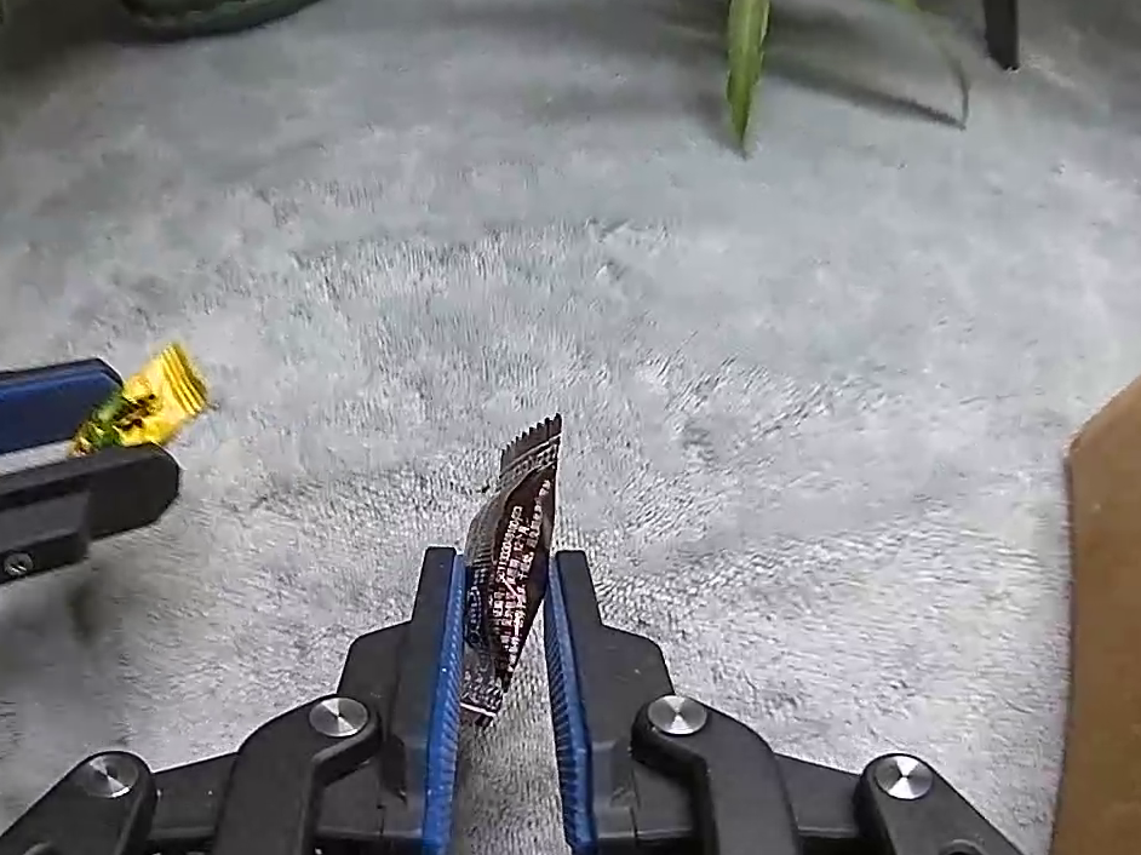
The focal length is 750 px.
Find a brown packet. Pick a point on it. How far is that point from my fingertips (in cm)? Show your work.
Where the fingertips would meet: pixel (501, 589), depth ≈ 12.9 cm
Brown packet: pixel (506, 549), depth ≈ 12.0 cm
Forward = object depth - fingertip depth = 12.0 - 12.9 = -0.9 cm
Right of the fingertips ≈ 0.1 cm
Down from the fingertips ≈ -0.9 cm
Total distance = sqrt(forward^2 + right^2 + down^2) = sqrt((-0.9)^2 + 0.1^2 + (-0.9)^2) = 1.3 cm
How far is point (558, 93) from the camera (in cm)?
23.5
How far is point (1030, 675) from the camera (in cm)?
13.0
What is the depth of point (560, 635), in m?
0.101
